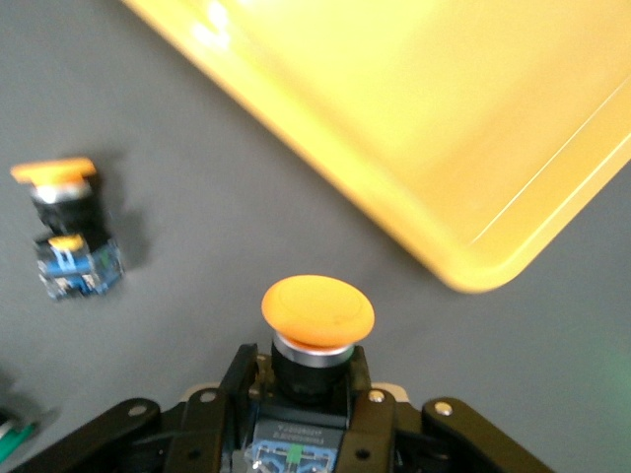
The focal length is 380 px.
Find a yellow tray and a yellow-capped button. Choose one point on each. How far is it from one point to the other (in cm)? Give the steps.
Yellow tray: pixel (469, 120), depth ≈ 24.9 cm
Yellow-capped button: pixel (316, 310), depth ≈ 12.5 cm
Difference across the image ≈ 14.2 cm
Depth difference = 24.9 − 12.5 = 12.4 cm
Total distance = √(difference across the image² + depth difference²) = √(14.2² + 12.4²) = 18.9 cm
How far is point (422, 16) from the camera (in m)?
0.229
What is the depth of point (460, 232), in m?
0.270
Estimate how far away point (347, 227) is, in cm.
26.0
